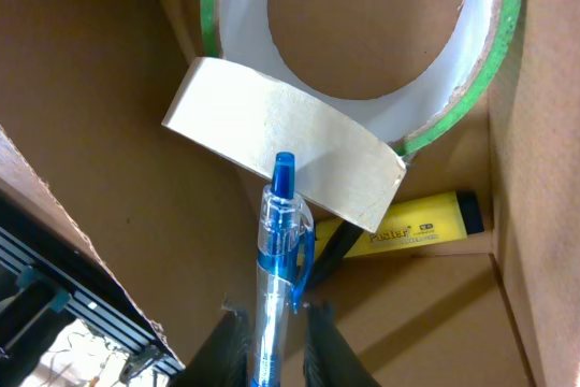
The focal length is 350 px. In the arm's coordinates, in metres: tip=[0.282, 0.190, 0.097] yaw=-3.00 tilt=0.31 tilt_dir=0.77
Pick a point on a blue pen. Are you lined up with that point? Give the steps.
Blue pen: at (286, 220)
Spot straight below the gripper: (330, 144)
Gap right in the image: about -0.001 m
Gap up in the image: about 0.024 m (measured parallel to the ground, though from here the point appears below the landing spot)
Image right, in the arm's axes = (cos(yaw), sin(yaw)) = (cos(-3.00), sin(-3.00)) = (-0.990, -0.141)
Image up, in the arm's axes = (-sin(yaw), cos(yaw)) = (0.141, -0.990)
Move = gap right * image right + gap up * image up = -0.001 * (-0.990, -0.141) + 0.024 * (0.141, -0.990) = (0.004, -0.024) m
New position = tip + move = (0.282, 0.190) + (0.004, -0.024) = (0.286, 0.166) m
Distance to move = sqrt(0.004^2 + (-0.024)^2) = 0.024 m
Lined up (within 0.02 m)? 0.024 >= 0.02, so no
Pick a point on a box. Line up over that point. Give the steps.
Box: at (489, 310)
Spot straight below the gripper: (330, 144)
Gap right in the image: about 0.082 m
Gap up in the image: about -0.049 m
Image right, in the arm's axes = (cos(yaw), sin(yaw)) = (cos(-3.00), sin(-3.00)) = (-0.990, -0.141)
Image up, in the arm's axes = (-sin(yaw), cos(yaw)) = (0.141, -0.990)
Move = gap right * image right + gap up * image up = 0.082 * (-0.990, -0.141) + (-0.049) * (0.141, -0.990) = (-0.088, 0.037) m
New position = tip + move = (0.282, 0.190) + (-0.088, 0.037) = (0.194, 0.227) m
Distance to move = sqrt((-0.088)^2 + 0.037^2) = 0.095 m
Already lined up (within 0.02 m)? 0.095 >= 0.02, so no
